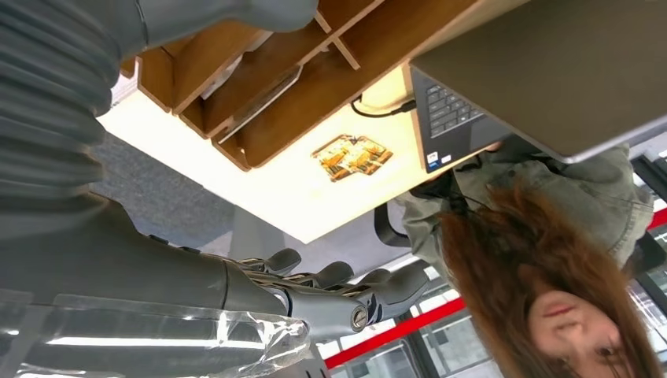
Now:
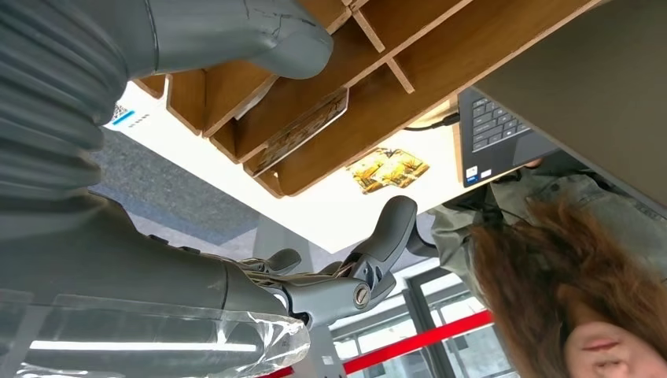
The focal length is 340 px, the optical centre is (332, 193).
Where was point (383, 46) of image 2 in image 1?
[329, 27]
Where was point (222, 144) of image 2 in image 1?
[191, 120]
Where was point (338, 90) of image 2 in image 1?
[293, 67]
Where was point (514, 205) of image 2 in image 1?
[475, 192]
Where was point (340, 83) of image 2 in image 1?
[294, 62]
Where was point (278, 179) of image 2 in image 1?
[245, 155]
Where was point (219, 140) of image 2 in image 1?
[188, 116]
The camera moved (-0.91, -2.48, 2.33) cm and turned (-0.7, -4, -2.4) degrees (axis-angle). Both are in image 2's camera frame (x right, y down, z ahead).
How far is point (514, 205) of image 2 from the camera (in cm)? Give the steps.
Same point in image 1: (475, 192)
Lens distortion: small
Corrected for the turn = (475, 192) rotated by (0.7, 4, 2.4) degrees = (504, 194)
Shift in y = 194 - 205 = -11 px
Pixels from centre = 194 - 193 = 1 px
Depth = (focal length * move down - pixels from centre * move ahead) / shift = (340 * (-2.48) - 1 * 2.33) / (-11) = (-843.2 - 2.33) / (-11) = -845.53 / (-11) = 76.9 cm
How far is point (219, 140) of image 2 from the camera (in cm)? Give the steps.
Same point in image 1: (188, 116)
Lens distortion: small
Corrected for the turn = (188, 116) rotated by (0.7, 4, 2.4) degrees = (218, 108)
Shift in y = 108 - 140 = -32 px
Pixels from centre = 108 - 193 = -85 px
Depth = (focal length * move down - pixels from centre * move ahead) / shift = (340 * (-2.48) - (-85) * 2.33) / (-32) = (-843.2 - (-198.05)) / (-32) = -645.15 / (-32) = 20.2 cm
